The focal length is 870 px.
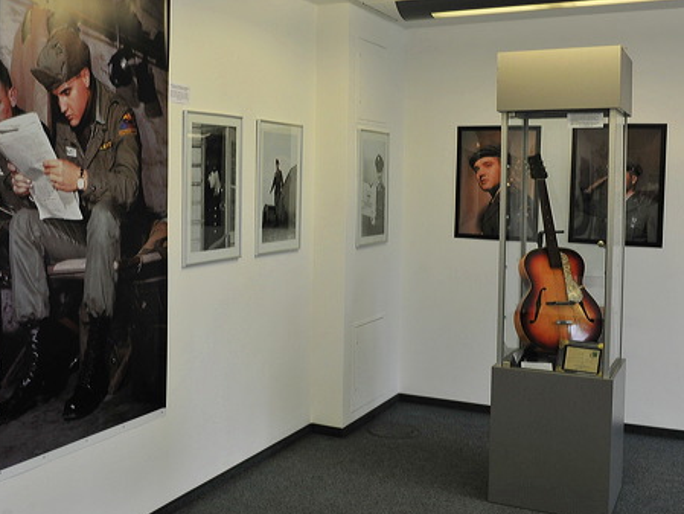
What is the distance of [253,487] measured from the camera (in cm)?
486

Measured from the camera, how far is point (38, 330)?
3.39 metres

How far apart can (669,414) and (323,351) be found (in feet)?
7.88

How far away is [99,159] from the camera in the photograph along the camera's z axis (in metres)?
3.70

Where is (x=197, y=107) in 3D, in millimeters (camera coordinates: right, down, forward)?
(-746, -770, 4399)

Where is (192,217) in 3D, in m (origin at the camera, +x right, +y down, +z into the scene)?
(-0.76, -0.20, 4.39)

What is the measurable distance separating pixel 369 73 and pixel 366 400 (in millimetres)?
2284

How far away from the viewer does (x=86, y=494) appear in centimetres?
377

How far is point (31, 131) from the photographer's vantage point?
10.8ft

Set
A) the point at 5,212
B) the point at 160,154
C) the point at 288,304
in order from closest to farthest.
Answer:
the point at 5,212 → the point at 160,154 → the point at 288,304

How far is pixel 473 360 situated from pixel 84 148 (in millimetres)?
3950

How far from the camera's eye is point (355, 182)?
5.86 m

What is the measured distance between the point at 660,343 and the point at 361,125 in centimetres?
252

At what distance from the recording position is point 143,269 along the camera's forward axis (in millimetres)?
4008

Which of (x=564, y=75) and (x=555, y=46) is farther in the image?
(x=555, y=46)

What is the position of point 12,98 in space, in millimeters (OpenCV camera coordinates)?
(-1263, -607, 3198)

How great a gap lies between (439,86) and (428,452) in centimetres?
271

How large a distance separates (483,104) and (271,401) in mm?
2770

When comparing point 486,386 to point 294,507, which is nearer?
point 294,507

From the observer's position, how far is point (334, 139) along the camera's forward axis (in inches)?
226

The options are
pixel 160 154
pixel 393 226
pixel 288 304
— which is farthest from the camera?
pixel 393 226

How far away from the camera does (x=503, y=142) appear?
4.79m
